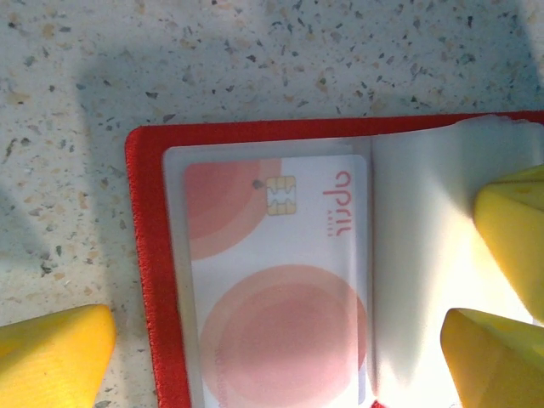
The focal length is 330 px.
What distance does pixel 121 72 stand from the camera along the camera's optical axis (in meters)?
0.09

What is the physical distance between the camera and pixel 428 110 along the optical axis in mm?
113

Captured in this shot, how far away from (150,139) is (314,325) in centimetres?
7.5

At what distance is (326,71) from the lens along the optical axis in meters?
0.10

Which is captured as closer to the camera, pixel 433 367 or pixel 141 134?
pixel 141 134

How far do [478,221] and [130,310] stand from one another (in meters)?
0.12

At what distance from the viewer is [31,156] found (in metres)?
0.09

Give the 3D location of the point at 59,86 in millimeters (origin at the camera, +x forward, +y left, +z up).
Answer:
(89, 58, 32)

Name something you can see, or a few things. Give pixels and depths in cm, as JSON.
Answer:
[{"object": "pocketed card", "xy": [276, 280], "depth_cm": 10.0}]

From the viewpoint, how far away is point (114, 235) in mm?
98

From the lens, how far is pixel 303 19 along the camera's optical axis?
3.92 inches

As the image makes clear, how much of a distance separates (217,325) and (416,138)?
0.272ft

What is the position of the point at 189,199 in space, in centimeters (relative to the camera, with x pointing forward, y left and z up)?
(9.2, 2.3, 0.1)

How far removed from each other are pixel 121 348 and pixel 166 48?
0.301 feet

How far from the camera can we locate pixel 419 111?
0.368 feet

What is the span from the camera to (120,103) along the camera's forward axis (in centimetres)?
9.3

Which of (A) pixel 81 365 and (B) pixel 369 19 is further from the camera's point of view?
(B) pixel 369 19
